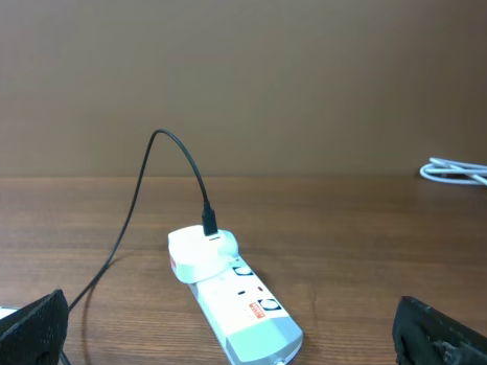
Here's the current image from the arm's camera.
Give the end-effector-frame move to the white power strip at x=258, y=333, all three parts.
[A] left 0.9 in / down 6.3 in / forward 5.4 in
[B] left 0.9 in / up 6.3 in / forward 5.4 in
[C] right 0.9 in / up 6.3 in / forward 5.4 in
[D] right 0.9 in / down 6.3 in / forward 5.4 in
D
